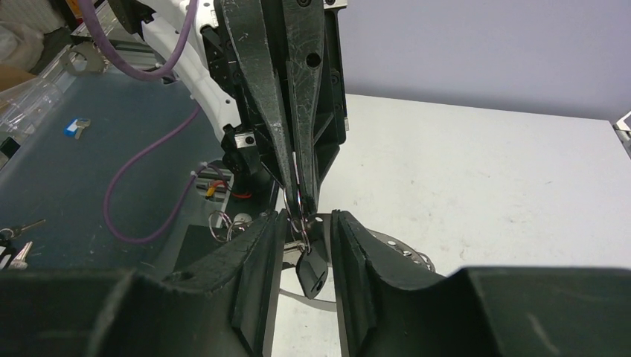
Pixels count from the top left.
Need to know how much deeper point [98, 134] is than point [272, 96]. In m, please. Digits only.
0.47

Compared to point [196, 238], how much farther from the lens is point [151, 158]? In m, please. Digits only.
0.09

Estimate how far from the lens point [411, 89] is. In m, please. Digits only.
0.73

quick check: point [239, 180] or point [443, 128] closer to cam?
point [239, 180]

